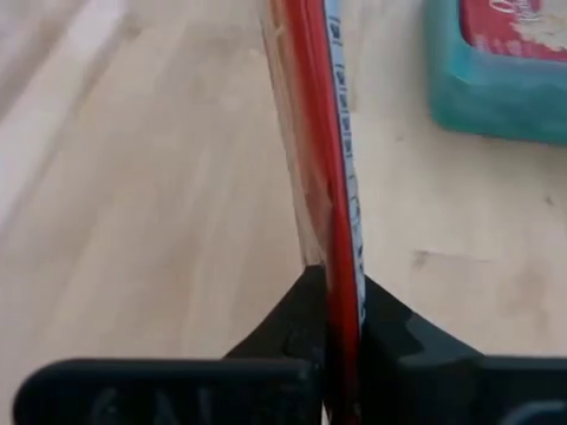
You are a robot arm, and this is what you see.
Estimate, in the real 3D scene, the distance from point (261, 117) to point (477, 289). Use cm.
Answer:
Roughly 17.1 cm.
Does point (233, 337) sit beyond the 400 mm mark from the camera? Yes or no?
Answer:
No.
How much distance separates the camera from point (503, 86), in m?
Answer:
Roughly 0.219 m.
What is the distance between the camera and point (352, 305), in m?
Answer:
Roughly 0.077 m.
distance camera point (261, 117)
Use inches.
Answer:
Roughly 10.3 in.
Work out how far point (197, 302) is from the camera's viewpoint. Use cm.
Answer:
Roughly 19.8 cm.
